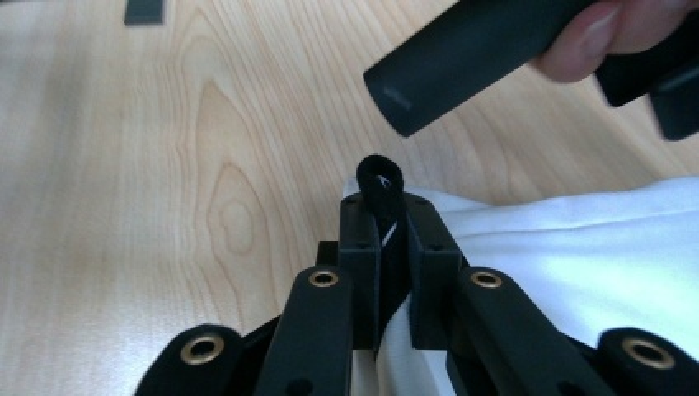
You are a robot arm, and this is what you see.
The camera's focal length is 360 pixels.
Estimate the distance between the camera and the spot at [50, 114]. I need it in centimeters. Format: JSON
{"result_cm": 16.5}
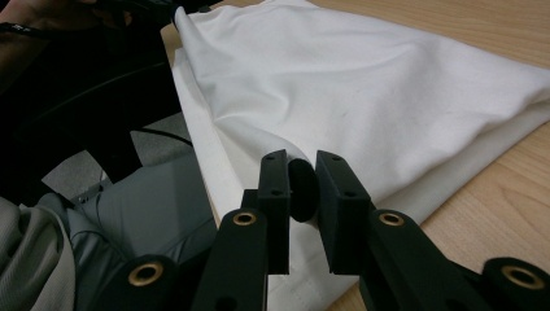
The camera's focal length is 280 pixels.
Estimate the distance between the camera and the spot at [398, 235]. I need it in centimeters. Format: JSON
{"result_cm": 6.2}
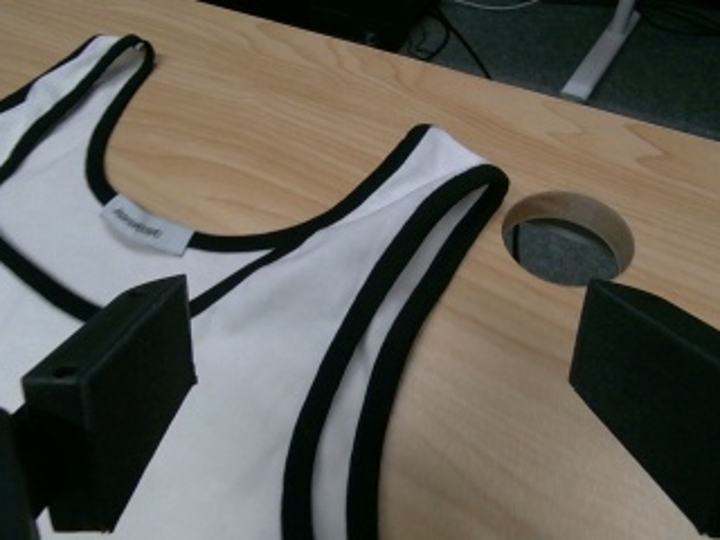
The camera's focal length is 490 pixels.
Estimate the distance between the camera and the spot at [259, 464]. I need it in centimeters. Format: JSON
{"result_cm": 15.5}
